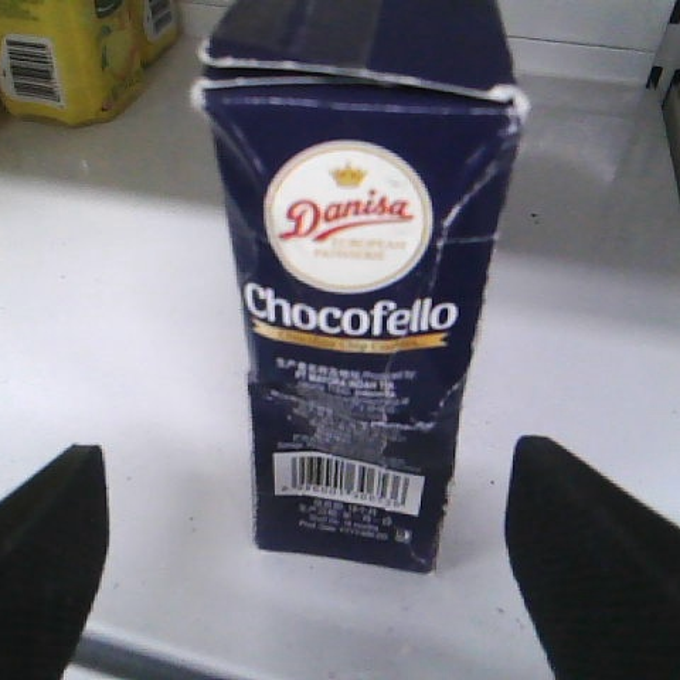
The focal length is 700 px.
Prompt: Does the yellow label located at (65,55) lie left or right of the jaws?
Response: Left.

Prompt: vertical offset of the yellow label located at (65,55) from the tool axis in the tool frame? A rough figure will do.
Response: 7 cm up.

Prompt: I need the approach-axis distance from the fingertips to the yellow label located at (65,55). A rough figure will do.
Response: Roughly 23 cm.

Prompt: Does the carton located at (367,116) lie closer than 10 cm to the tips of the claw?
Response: Yes.

